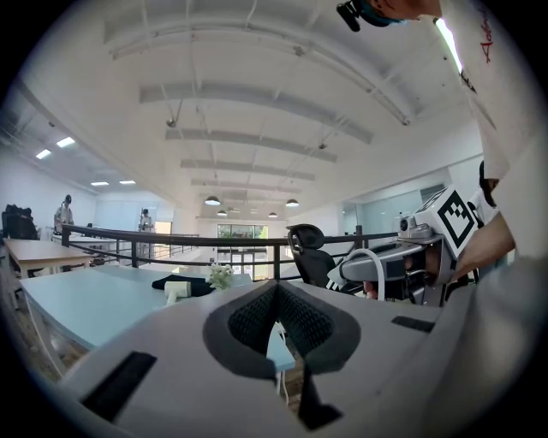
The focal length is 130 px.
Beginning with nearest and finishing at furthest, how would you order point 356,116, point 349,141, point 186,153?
point 356,116, point 349,141, point 186,153

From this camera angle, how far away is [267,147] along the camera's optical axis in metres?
3.605

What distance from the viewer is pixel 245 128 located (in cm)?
307.1

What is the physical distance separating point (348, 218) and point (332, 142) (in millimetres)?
3355

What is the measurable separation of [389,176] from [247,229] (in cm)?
624.1

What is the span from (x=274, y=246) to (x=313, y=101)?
2979 mm

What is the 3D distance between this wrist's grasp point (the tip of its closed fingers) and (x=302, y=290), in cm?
2.5

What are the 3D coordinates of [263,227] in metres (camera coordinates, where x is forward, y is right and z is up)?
(6.727, -0.744, -0.534)

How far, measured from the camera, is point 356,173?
12.131 feet

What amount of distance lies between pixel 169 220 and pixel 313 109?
6.064 meters

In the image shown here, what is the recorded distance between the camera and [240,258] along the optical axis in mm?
7350

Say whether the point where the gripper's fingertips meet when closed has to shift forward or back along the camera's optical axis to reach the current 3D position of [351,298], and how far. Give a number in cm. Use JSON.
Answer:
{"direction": "back", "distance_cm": 4.8}

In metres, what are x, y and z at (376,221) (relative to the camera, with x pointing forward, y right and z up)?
(4.576, 4.063, -0.208)

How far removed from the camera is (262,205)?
698.2cm

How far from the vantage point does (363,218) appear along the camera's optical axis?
513.6 cm

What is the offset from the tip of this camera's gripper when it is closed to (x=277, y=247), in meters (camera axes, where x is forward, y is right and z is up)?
(1.146, -0.004, -0.251)

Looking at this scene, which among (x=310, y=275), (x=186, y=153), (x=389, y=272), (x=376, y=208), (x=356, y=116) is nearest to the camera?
(x=389, y=272)

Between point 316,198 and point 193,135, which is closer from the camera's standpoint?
point 193,135

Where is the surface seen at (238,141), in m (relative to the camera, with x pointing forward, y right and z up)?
(3.325, -1.119, 2.170)

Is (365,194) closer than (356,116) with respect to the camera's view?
No

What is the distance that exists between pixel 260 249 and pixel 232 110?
6795 mm

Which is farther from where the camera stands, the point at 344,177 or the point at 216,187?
the point at 216,187

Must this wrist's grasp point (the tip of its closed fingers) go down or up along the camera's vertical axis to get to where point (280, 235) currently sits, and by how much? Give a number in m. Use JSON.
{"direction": "down", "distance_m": 0.941}

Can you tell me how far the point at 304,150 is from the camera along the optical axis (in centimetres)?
394.0

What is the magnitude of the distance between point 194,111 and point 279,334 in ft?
12.828

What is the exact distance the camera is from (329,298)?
6.6cm

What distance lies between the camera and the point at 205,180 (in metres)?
5.371
